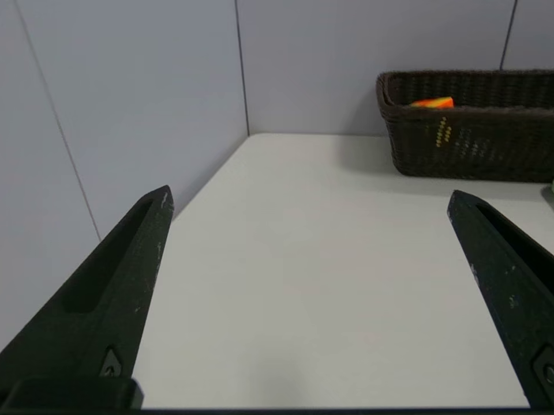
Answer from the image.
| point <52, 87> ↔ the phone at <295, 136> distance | Not in this picture |
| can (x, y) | Can't see any can |
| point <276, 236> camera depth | 39.0 centimetres |
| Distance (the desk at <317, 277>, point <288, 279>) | 2.6 centimetres |
